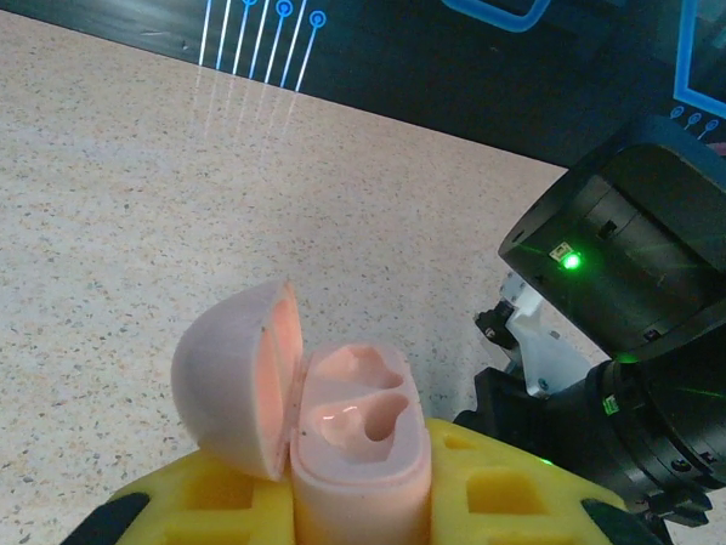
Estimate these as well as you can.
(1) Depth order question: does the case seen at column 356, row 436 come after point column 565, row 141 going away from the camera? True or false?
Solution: False.
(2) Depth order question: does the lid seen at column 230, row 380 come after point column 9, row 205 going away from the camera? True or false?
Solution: False.
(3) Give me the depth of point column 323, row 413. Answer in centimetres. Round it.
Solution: 7
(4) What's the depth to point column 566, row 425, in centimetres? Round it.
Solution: 20
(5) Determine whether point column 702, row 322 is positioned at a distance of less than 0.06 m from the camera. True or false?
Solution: False.
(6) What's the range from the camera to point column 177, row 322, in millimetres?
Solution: 303
